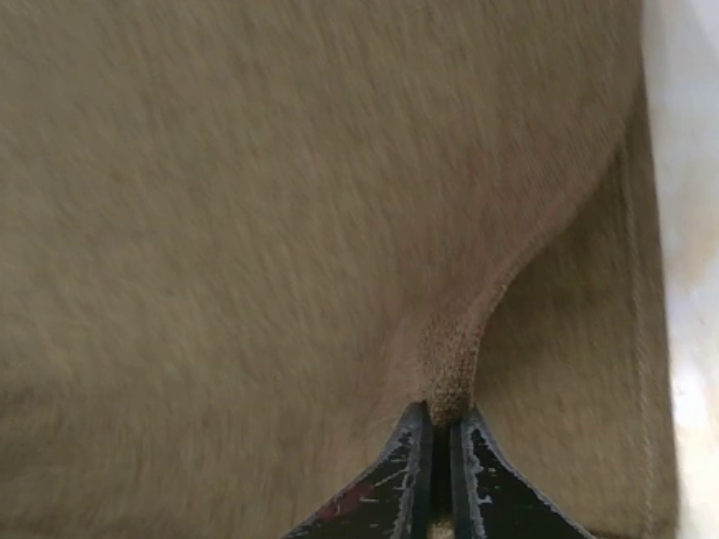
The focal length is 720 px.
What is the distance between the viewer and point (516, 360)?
0.19 m

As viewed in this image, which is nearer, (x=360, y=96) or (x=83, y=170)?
(x=360, y=96)

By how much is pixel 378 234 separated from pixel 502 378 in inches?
2.10

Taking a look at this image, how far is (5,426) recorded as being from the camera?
0.30m

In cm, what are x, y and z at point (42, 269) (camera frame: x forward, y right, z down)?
(27.7, -11.3, 0.1)

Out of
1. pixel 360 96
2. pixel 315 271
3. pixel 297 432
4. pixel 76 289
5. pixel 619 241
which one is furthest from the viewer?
pixel 76 289

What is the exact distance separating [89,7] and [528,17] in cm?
13.6

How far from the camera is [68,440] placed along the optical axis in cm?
29.0

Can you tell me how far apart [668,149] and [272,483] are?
0.553 feet

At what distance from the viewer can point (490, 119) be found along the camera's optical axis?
0.595ft

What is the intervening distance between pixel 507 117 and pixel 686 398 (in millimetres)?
87

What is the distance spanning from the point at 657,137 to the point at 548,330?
55 millimetres

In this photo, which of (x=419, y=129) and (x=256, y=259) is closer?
(x=419, y=129)

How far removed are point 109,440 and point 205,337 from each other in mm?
68

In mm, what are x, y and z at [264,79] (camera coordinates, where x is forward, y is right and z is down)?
(209, -26, -53)

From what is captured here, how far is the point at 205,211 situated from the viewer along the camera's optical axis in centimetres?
23.3

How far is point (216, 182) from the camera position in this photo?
22.7cm

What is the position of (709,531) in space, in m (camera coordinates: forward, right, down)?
(0.182, 0.097, 0.073)

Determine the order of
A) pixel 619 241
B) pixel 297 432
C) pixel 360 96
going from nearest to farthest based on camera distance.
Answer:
pixel 619 241 → pixel 360 96 → pixel 297 432

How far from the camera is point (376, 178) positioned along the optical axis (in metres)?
0.20

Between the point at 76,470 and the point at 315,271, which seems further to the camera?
the point at 76,470

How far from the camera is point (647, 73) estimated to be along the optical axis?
0.16m

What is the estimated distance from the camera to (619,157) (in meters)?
0.17
